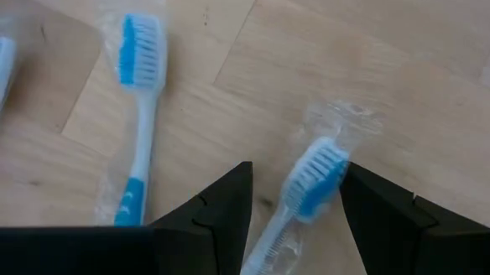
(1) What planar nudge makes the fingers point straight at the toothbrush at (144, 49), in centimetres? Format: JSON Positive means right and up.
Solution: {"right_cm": -5.7, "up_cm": 4.7}
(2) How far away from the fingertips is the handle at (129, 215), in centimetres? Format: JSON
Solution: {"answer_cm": 6.7}
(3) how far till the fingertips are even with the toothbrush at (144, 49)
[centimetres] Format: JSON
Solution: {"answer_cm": 0.7}
